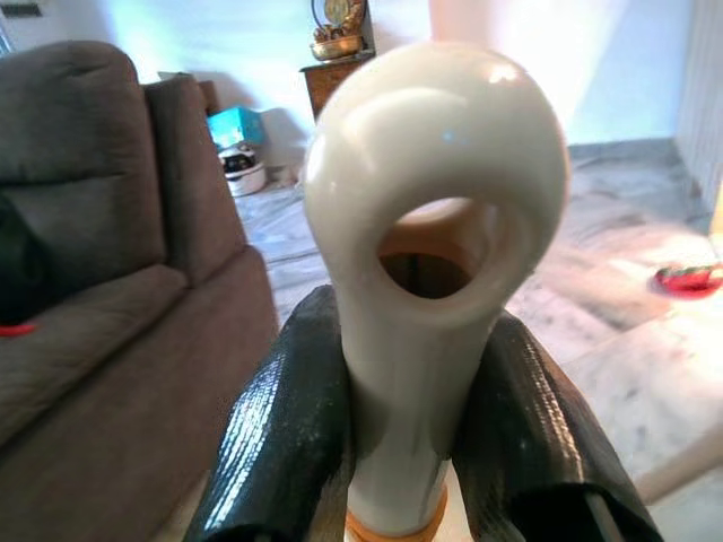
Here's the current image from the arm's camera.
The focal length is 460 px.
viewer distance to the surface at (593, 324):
1281 millimetres
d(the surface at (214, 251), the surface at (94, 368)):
308 millimetres
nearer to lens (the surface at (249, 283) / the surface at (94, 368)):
the surface at (94, 368)
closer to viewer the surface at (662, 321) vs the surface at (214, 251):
the surface at (214, 251)
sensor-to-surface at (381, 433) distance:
71 millimetres
